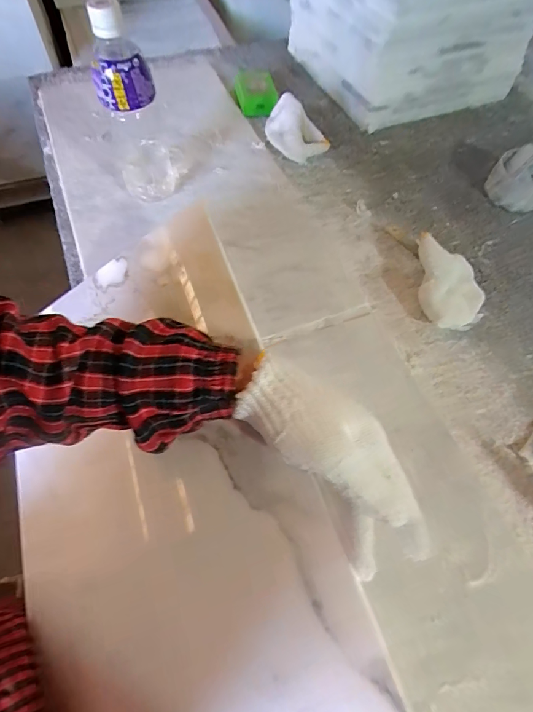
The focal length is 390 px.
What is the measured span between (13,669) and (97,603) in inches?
2.73

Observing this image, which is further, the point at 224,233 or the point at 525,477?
the point at 224,233

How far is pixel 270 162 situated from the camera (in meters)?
0.59

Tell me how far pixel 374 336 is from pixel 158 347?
0.27m

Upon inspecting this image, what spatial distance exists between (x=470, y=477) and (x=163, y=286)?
35.5 centimetres

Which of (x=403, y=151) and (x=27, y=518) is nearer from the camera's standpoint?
(x=27, y=518)

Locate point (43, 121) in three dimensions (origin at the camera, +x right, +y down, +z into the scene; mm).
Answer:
(-366, -385, 645)

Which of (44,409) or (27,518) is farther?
(27,518)

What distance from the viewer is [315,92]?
0.70 m

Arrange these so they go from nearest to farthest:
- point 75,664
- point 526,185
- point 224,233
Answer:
point 75,664 < point 224,233 < point 526,185

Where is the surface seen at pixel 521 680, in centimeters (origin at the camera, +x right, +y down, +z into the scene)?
(19.2, 24.5, 29.6)

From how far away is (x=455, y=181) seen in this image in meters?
0.59

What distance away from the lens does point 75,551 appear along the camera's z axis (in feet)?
1.23

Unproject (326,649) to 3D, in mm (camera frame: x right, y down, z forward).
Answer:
(38, 185, 248)

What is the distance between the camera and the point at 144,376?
242 millimetres

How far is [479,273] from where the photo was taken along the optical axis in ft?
1.66

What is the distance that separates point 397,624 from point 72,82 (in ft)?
2.93

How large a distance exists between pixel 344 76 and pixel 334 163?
0.561 feet

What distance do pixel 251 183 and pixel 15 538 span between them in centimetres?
114.4

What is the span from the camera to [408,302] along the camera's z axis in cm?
48.0

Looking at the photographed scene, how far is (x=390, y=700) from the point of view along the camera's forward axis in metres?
0.23

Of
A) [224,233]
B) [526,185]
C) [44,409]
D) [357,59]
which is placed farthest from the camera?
[357,59]

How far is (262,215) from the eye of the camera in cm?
53.8
